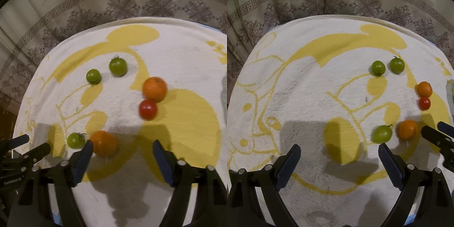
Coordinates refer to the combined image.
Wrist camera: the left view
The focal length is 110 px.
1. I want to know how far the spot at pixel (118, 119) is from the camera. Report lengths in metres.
~0.172 metres
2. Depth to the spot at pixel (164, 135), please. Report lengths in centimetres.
~13.9 centimetres
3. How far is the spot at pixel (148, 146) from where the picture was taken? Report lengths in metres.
~0.143 metres
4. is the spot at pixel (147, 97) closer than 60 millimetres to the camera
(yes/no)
no
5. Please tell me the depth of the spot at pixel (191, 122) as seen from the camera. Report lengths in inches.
~5.1 inches
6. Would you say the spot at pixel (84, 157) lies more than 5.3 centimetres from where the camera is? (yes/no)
yes
